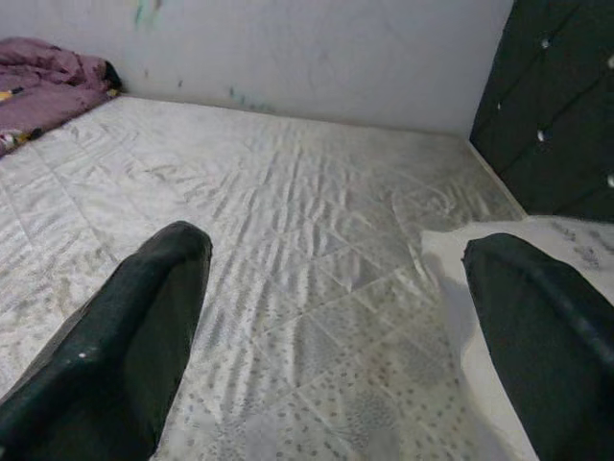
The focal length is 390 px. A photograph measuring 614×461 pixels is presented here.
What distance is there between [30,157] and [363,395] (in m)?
0.93

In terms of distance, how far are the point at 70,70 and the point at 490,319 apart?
1.52 meters

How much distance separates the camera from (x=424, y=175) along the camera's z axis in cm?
104.9

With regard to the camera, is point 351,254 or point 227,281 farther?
point 351,254

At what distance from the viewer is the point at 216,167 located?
964 millimetres

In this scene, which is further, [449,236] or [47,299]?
[449,236]

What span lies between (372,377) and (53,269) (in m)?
0.51

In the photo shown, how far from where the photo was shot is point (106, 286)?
67 mm

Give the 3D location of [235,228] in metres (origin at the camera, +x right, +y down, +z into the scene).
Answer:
(-0.138, 0.000, 0.758)

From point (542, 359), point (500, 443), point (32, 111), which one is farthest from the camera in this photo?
point (32, 111)

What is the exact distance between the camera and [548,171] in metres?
0.86

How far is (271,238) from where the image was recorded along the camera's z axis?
0.74 metres

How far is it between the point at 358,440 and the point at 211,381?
185 millimetres

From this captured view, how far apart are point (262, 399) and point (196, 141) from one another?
2.643 ft

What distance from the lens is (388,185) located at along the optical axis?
3.215 ft

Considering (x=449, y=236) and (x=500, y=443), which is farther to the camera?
(x=449, y=236)

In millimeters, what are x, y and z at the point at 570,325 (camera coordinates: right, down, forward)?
(44, 16, 65)

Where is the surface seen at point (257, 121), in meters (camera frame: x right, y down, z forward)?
(-0.162, -0.348, 1.279)

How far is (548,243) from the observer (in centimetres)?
53.7

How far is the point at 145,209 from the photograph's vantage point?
0.78 m

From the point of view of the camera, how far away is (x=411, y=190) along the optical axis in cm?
96.8

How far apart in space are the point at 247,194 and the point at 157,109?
618 millimetres

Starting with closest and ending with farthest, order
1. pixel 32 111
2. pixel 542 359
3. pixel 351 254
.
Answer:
pixel 542 359, pixel 351 254, pixel 32 111
